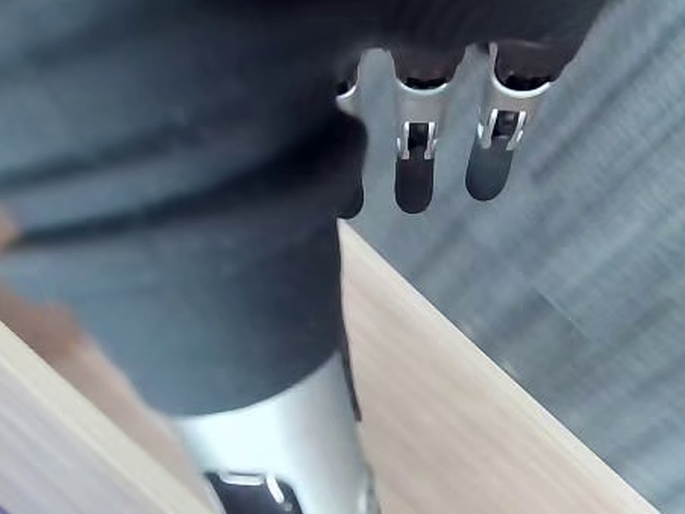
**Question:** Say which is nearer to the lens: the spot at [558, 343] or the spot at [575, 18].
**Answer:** I'd say the spot at [575, 18].

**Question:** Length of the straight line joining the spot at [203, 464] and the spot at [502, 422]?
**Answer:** My estimate is 60.6 cm.

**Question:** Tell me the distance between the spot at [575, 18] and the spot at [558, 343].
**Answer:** About 59.0 cm.

